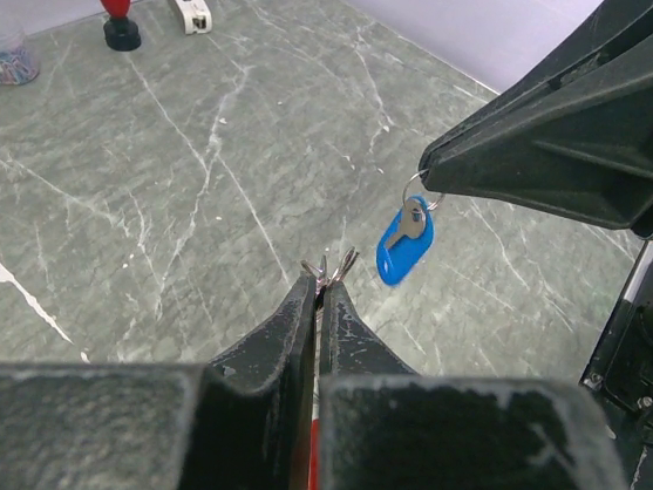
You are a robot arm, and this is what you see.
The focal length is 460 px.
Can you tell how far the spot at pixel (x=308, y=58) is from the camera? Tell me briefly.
Roughly 622 millimetres from the viewpoint.
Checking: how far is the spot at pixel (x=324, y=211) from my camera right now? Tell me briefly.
468 millimetres or so.
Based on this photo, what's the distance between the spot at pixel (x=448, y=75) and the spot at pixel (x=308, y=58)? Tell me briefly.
Looks like 203 millimetres.
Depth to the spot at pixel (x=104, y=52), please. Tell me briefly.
563 millimetres.
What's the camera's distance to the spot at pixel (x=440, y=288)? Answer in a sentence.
It's 434 millimetres away.
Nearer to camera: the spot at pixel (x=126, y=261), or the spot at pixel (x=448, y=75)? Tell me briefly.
The spot at pixel (x=126, y=261), I think.
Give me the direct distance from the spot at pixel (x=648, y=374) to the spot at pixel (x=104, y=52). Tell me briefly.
Approximately 683 millimetres.
